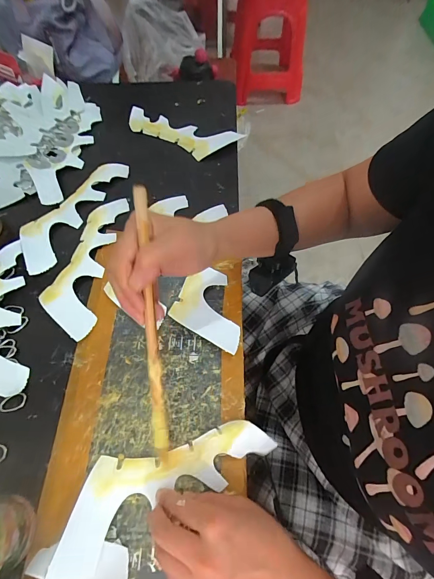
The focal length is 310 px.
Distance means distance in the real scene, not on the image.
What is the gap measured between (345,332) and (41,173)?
51.8 cm

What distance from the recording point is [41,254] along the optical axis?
450mm

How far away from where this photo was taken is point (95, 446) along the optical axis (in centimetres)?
33.5

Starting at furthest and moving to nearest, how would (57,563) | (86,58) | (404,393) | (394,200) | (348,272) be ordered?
(348,272) → (86,58) → (394,200) → (57,563) → (404,393)

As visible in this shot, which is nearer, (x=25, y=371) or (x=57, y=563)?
(x=57, y=563)

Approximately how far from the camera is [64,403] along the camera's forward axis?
360mm

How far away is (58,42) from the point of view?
0.714 metres

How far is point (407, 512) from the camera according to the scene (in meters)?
0.193

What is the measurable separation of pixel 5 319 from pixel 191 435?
281mm

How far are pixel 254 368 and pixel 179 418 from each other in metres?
0.199

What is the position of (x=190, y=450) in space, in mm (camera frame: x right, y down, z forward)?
(-28, 168, 323)

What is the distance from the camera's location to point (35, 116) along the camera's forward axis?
1.817 feet

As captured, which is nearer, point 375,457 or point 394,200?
point 375,457

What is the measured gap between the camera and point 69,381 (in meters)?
0.371

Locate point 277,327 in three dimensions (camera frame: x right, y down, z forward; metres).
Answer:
(0.101, 0.064, 0.512)

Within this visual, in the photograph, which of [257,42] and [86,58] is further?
[257,42]

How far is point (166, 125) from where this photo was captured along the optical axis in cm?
57.2

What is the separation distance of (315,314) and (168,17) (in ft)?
2.953

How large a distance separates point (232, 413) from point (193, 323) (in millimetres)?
115

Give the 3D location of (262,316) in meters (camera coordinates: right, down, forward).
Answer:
(0.077, 0.045, 0.525)

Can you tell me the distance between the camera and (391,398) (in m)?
0.219

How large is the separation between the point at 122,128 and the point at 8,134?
19.1 centimetres

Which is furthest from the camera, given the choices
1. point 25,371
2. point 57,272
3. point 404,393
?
point 57,272
